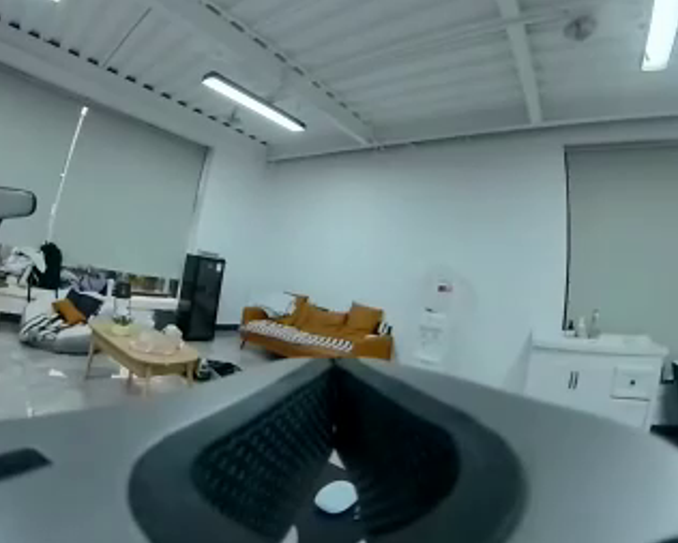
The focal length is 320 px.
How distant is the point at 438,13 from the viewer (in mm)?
1585

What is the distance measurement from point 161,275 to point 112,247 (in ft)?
2.353

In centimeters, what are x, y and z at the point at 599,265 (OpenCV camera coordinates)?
(219.5, 3.8, 236.0)

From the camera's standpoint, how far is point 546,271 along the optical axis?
2.576m

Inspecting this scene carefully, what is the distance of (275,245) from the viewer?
4426mm

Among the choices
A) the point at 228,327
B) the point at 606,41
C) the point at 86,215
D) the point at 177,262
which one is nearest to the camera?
the point at 606,41

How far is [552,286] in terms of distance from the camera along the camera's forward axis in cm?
254.3

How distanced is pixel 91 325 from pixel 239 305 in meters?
2.591

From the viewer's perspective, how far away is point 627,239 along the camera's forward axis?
222.2cm

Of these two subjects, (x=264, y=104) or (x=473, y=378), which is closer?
(x=264, y=104)

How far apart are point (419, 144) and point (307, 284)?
214.1 centimetres

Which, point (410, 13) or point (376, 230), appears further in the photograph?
point (376, 230)

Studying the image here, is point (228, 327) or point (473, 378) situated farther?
point (228, 327)

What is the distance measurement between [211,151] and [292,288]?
2.144 m

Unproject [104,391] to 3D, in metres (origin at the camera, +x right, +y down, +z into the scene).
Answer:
(-1.603, 0.904, 1.974)

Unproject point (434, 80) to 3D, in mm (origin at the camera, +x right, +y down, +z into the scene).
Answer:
(823, -1569, 2350)

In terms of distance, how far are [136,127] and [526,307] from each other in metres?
4.633

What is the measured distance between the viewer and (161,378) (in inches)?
96.76

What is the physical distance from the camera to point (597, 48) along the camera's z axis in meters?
1.547

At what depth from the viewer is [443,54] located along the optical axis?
1996 mm

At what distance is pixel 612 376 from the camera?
6.170ft

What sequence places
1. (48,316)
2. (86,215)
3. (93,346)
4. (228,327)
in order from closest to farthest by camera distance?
(93,346)
(48,316)
(86,215)
(228,327)

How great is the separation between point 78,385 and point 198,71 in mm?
2905
